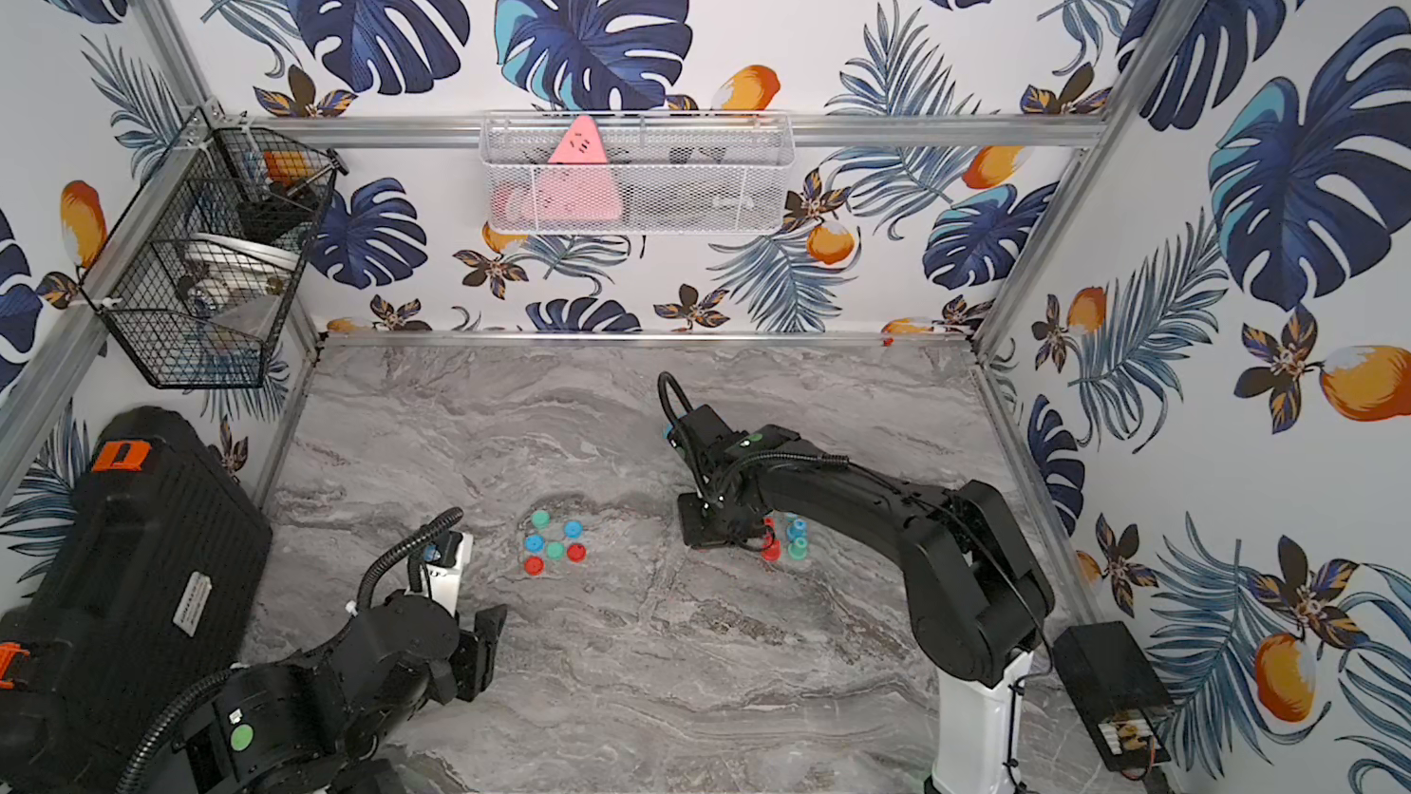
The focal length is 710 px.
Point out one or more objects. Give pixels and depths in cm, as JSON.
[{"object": "black wire basket", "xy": [199, 288], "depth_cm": 84.5}, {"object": "black power supply box", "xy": [1122, 739], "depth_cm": 81.3}, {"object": "black plastic tool case", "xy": [152, 594], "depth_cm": 72.9}]
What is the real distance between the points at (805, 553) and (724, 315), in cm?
47.3
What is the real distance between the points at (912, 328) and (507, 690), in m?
0.930
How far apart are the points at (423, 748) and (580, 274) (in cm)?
74.4
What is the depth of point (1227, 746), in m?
0.771
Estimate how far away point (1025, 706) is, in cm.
85.4
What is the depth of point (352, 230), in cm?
111.1
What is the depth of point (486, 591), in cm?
95.0
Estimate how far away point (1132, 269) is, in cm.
91.4
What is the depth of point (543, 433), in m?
1.114
